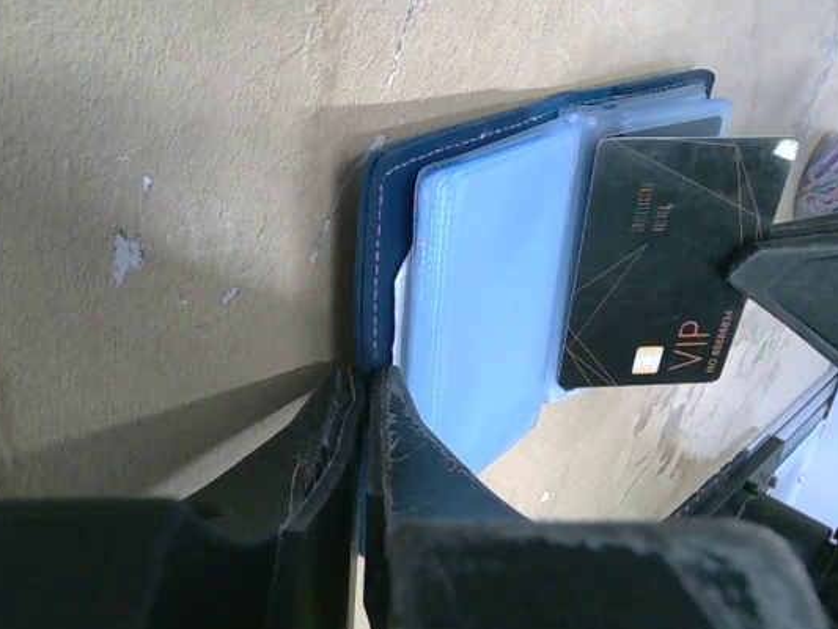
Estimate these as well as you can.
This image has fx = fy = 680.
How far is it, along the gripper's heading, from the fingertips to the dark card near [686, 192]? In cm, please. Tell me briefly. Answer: 5.8 cm.
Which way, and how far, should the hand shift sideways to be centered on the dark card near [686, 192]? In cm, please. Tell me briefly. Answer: Looks like 8.5 cm to the right.
